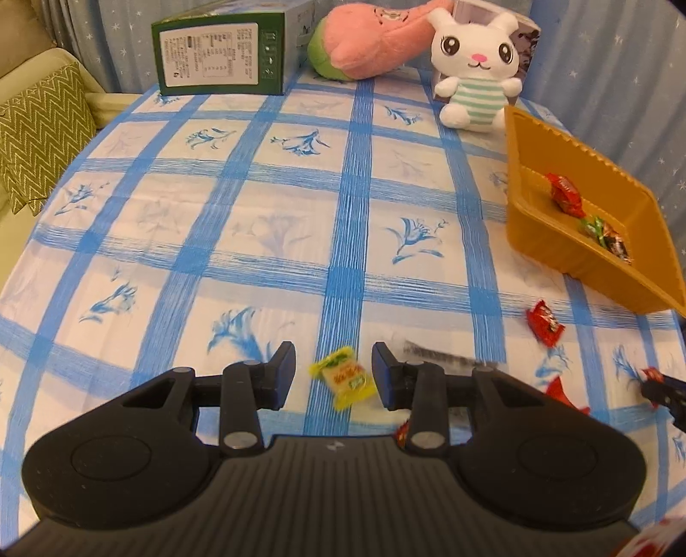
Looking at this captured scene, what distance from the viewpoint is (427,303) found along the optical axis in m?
0.235

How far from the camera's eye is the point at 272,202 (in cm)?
27.9

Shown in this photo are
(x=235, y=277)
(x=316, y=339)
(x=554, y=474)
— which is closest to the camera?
(x=554, y=474)

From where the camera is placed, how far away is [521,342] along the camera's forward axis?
0.221m

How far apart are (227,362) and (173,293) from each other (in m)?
0.070

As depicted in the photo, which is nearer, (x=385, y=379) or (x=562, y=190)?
(x=385, y=379)

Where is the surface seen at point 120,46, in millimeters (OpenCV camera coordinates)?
(-769, -807, 733)

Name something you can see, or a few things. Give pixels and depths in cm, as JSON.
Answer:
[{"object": "yellow candy", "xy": [343, 377], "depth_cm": 18.1}]

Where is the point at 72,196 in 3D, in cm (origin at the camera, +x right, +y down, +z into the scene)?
(-29.7, -8.4, 26.4)

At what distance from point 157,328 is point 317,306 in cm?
11.8

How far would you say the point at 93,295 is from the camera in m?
0.208

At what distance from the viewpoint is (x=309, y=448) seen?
58 millimetres

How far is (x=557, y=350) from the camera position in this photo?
21.7cm

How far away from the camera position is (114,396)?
0.169 metres

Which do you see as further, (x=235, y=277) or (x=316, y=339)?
(x=235, y=277)

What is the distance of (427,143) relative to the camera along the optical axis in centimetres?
35.8

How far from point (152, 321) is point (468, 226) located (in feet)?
0.930

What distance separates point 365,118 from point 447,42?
15.8 cm
